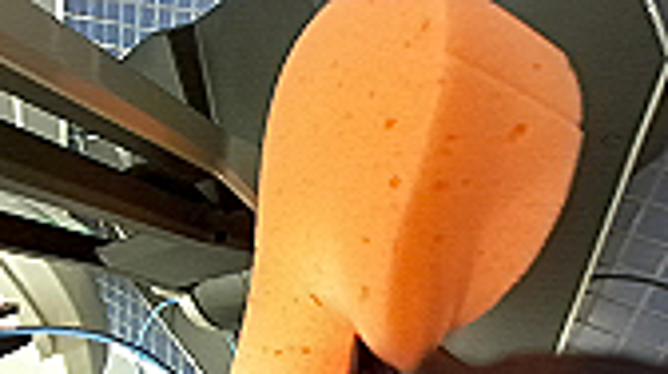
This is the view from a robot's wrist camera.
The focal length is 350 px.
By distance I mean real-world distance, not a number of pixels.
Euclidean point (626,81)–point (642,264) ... 17.8 inches
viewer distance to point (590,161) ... 10.2 inches
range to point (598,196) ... 10.2 inches
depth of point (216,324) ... 12.9 inches
